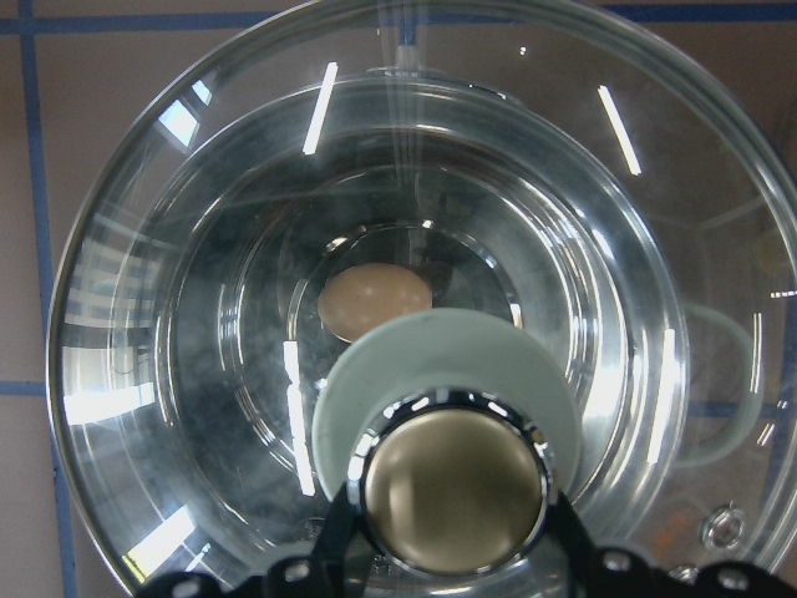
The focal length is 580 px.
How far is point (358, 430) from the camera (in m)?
0.150
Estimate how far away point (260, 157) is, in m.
0.217
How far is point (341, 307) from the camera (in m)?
0.282
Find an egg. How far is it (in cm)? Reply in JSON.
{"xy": [366, 295], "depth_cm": 28.0}
